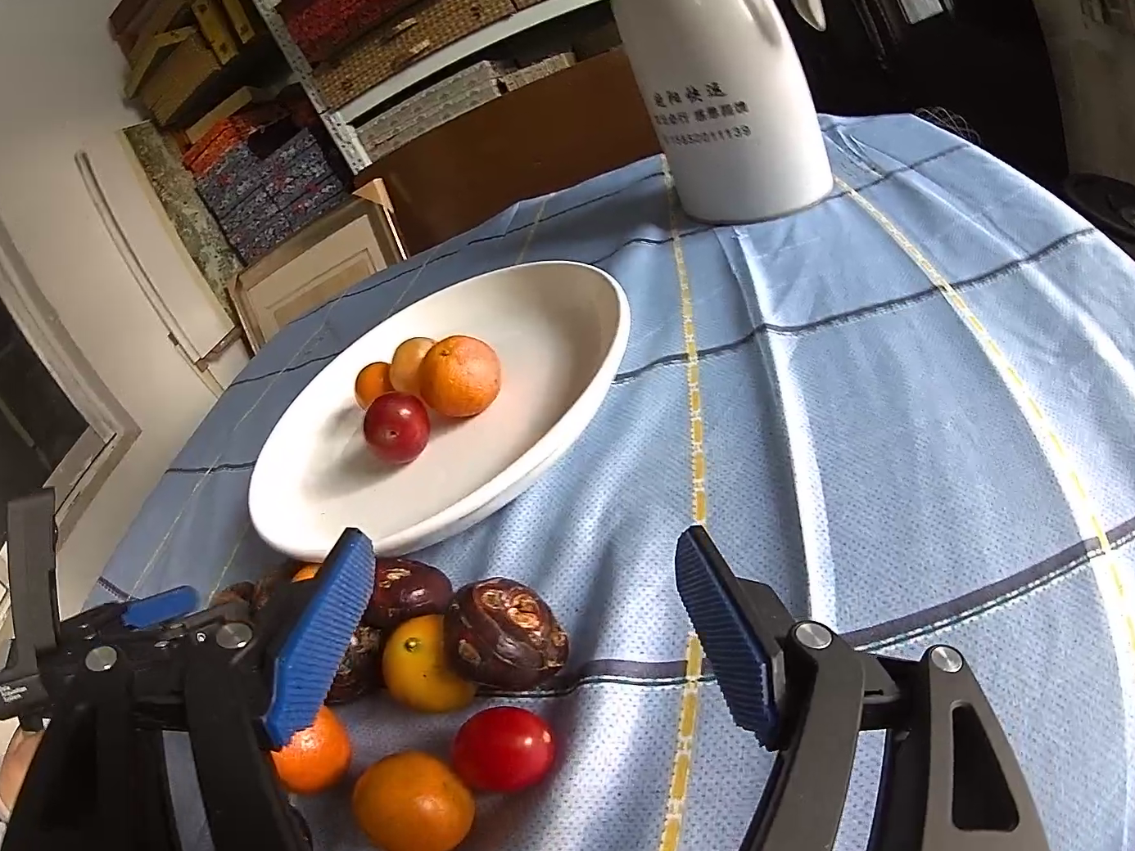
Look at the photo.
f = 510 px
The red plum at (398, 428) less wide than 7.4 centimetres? Yes.
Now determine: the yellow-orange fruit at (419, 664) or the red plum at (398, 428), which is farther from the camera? The red plum.
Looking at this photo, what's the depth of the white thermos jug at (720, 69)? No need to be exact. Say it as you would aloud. Twenty-eight centimetres.
